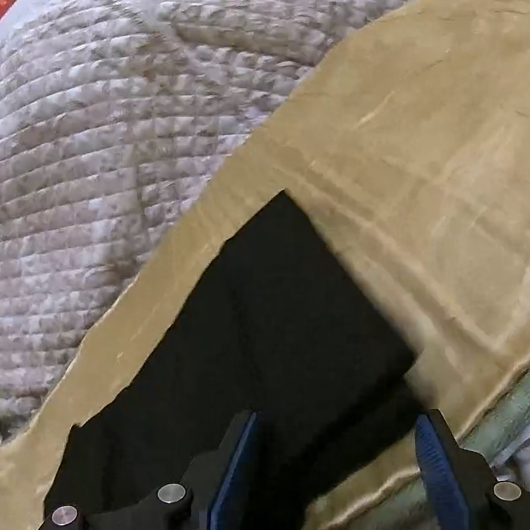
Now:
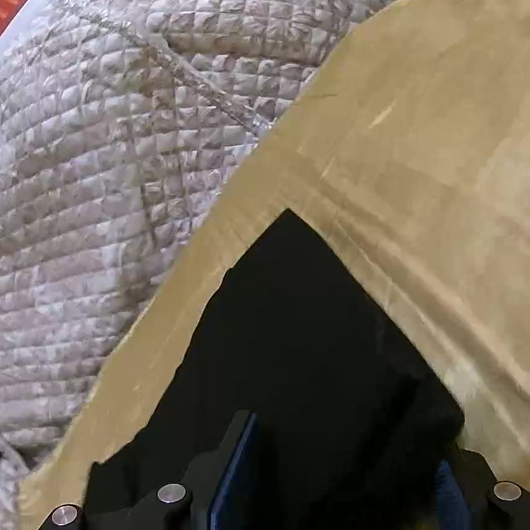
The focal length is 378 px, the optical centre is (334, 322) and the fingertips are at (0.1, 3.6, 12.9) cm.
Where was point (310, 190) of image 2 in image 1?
[298, 178]
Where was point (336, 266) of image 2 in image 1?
[320, 238]
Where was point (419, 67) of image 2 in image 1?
[406, 74]
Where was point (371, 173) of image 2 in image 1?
[354, 165]
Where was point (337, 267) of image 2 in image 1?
[321, 239]
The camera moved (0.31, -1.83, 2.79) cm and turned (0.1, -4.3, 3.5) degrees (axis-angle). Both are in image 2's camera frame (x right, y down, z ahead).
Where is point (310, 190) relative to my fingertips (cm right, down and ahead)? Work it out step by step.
In image 1: (298, 178)
Lens distortion: small
Corrected for the turn = (298, 178) rotated by (-0.1, 4.3, -3.5) degrees = (318, 181)
Parallax in y = 181 - 190 = -9 px, too small to triangulate
Estimated depth ≈ 25.4 cm
Right of the camera ≈ -1.7 cm
Down from the camera ≈ -9.3 cm
Offset = (right, down, depth) - fingertips = (-1.7, -9.3, 25.4) - (0.1, 3.6, 12.9) = (-1.8, -12.9, 12.5) cm
Between the fingers? no
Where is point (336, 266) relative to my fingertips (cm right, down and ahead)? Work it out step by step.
In image 1: (320, 238)
Lens distortion: small
Corrected for the turn = (320, 238) rotated by (-0.1, 4.3, -3.5) degrees = (343, 239)
Parallax in y = 239 - 266 = -27 px
Pixels from centre = 239 - 322 = -83 px
Depth = (focal length · move down - pixels from centre · move ahead) / parallax = (378 · (-1.83) - (-83) · 2.79) / (-27) = (-691.74 - (-231.57)) / (-27) = -460.17 / (-27) = 17.0 cm
Right of the camera = (x - centre x) · depth / focal length = (336 - 334) · 17.0 / 378 = 0.1 cm
Down from the camera = (y - centre y) · depth / focal length = (266 - 322) · 17.0 / 378 = -2.5 cm
Offset = (right, down, depth) - fingertips = (0.1, -2.5, 17.0) - (0.1, 3.6, 12.9) = (0.0, -6.1, 4.1) cm
Between the fingers? no
